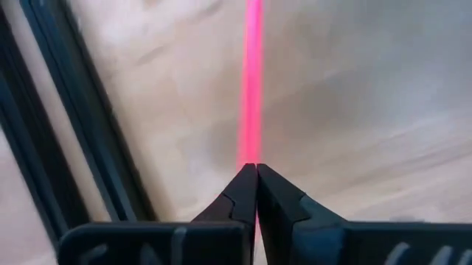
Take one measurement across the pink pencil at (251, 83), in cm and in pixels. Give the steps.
True span ~ 1.3 cm
Opposite edges: (241, 83), (262, 84)
Apparent span = sqrt((262 - 241)**2 + (84 - 83)**2) = 21 px
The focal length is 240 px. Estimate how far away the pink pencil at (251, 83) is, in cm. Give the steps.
Distance = focal length * true span / apparent span = 240 * 1.3 / 21 = 14.9 cm
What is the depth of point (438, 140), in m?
0.13
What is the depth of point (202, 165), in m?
0.16
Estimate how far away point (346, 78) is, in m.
0.14
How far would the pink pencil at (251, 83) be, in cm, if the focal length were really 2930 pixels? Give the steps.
Distance = focal length * true span / apparent span = 2930 * 1.3 / 21 = 181.4 cm
